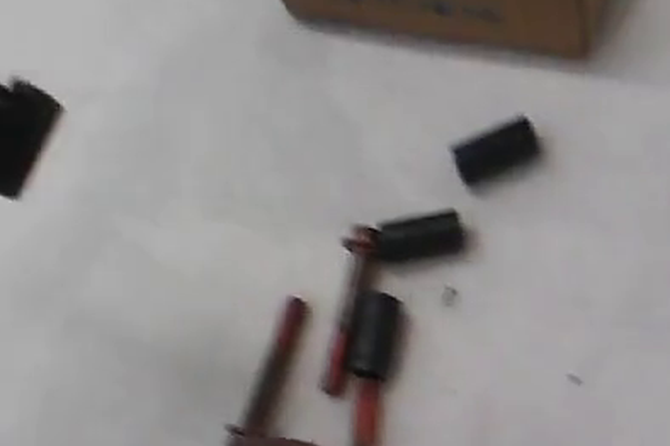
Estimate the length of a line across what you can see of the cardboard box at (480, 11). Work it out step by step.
True size: about 15.0 cm
Edge pixels: (288, 11), (607, 11)
Size in pixels = 607 - 288 = 319 px
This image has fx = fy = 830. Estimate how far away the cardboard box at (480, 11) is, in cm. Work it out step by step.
Depth = focal length * true size / size in pixels = 830 * 15.0 / 319 = 39.0 cm
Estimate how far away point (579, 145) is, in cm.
35.3
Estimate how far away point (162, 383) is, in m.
0.390
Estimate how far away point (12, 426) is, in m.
0.413
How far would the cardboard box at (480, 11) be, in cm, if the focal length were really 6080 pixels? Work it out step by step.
Depth = focal length * true size / size in pixels = 6080 * 15.0 / 319 = 285.9 cm
